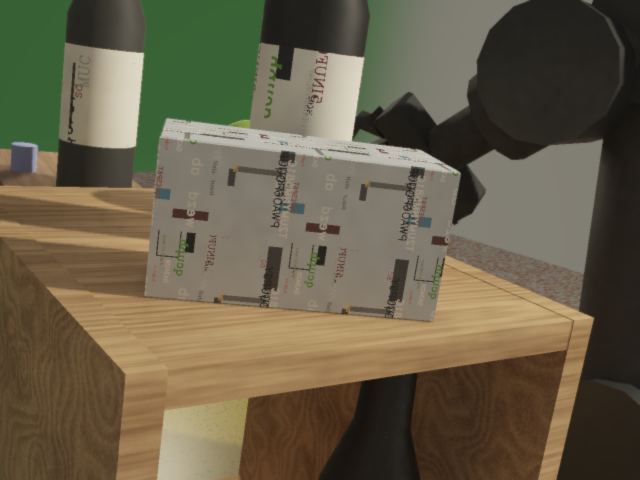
please estimate depth for the cylinder located at 23,157
A) 0.69 m B) 0.25 m C) 0.41 m D) 1.16 m
A) 0.69 m
From the camera's point of view, is the box located at 298,222 more than 0.84 m away?
A) No B) Yes
A) No
How far is the spot at pixel 635,448 from me, looking through this camera?
A) 0.19 m B) 0.35 m C) 1.16 m D) 0.64 m
D) 0.64 m
